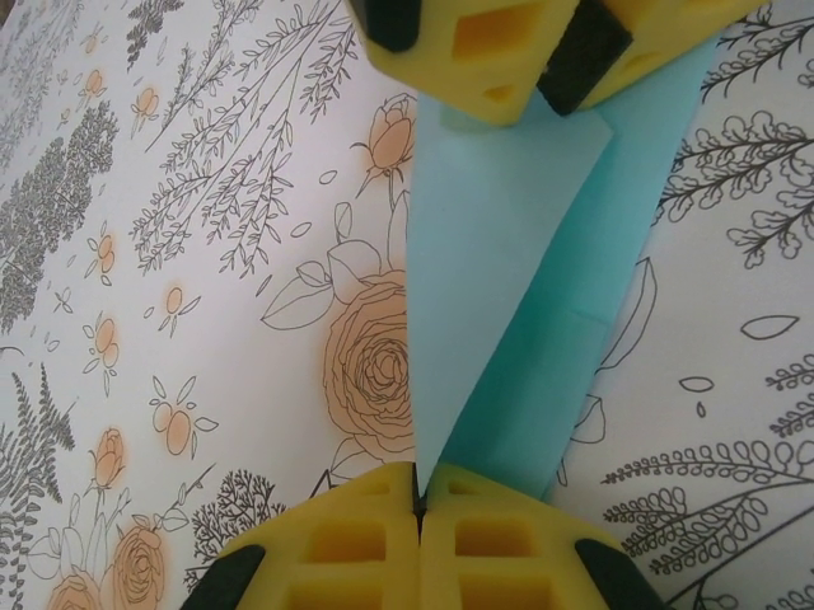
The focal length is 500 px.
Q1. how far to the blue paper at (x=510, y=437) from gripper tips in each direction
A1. 16 mm right / 10 mm up / 2 mm forward

